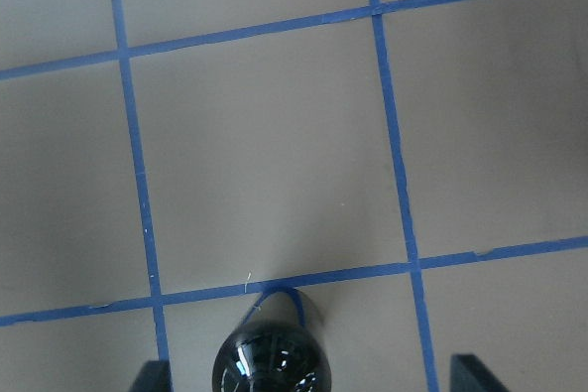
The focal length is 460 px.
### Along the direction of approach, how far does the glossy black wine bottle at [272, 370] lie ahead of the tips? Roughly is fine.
The along-axis distance from the fingertips to the glossy black wine bottle at [272, 370] works out to 4 inches.

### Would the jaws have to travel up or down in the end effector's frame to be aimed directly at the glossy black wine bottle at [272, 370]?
To aim directly at the glossy black wine bottle at [272, 370], the end effector must shift, in its own frame, down.

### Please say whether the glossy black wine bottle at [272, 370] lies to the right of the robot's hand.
No

